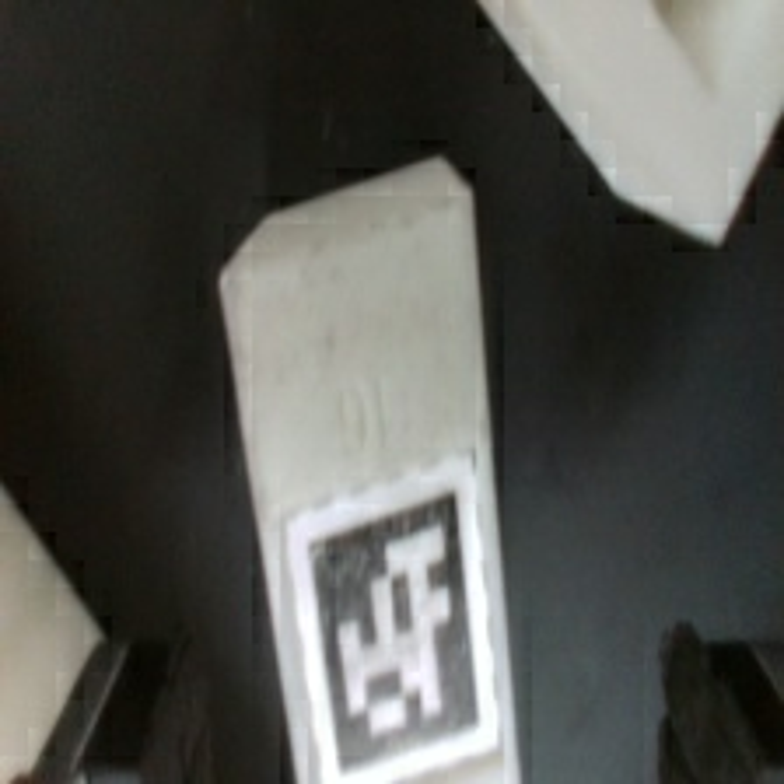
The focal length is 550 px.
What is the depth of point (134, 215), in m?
0.090
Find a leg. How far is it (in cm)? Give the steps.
Pixel: (362, 386)
Endpoints: (254, 488), (491, 469)
Span in pixels = sqrt((491 - 254)^2 + (488 - 469)^2) = 238 px
Physical span: about 3.0 cm
Depth = focal length * physical span / span in pixels = 550 * 3.0 / 238 = 6.9 cm
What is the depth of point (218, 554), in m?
0.100
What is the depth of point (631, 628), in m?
0.106
